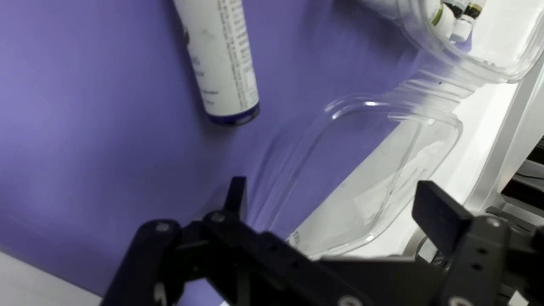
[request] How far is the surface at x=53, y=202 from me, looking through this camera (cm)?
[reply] 12.2 centimeters.
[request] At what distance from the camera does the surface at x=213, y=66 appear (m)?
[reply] 0.119 meters.
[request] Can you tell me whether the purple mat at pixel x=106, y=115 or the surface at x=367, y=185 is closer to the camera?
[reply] The purple mat at pixel x=106, y=115.
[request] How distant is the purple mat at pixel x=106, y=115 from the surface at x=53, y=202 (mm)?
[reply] 40 millimeters.
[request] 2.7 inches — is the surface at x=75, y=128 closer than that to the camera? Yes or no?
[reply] No.
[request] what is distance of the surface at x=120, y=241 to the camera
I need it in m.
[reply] 0.147 meters.
